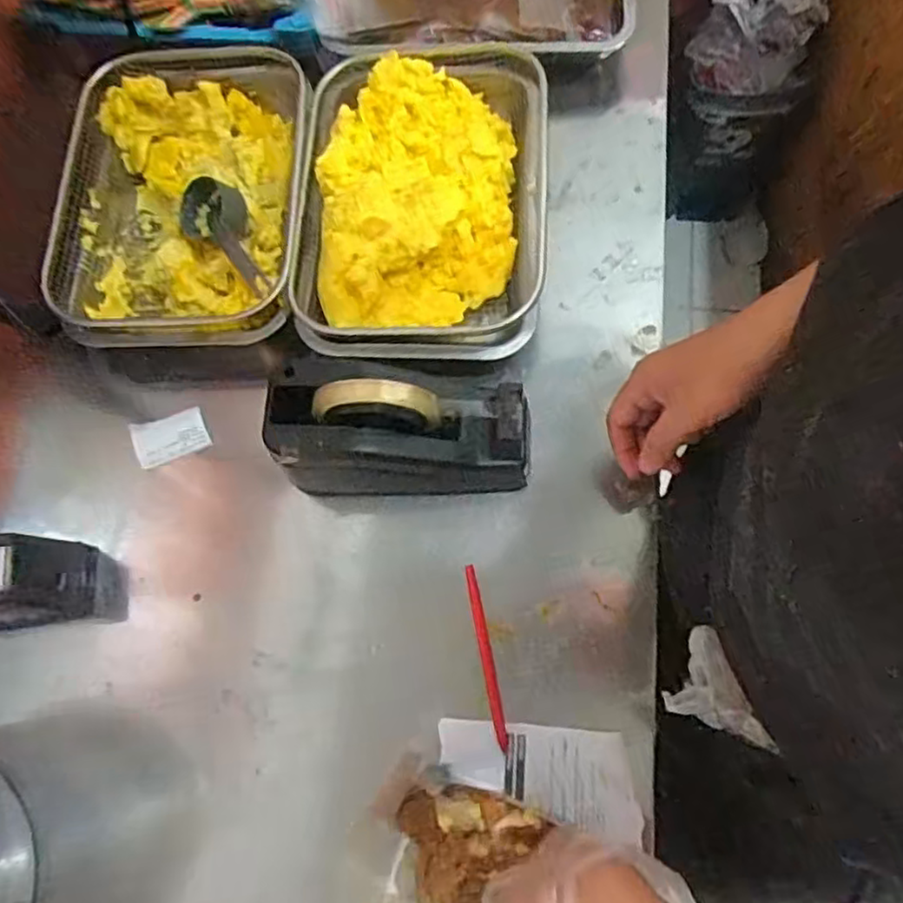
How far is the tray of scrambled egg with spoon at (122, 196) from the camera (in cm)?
63.4
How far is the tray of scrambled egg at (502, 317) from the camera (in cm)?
61.2
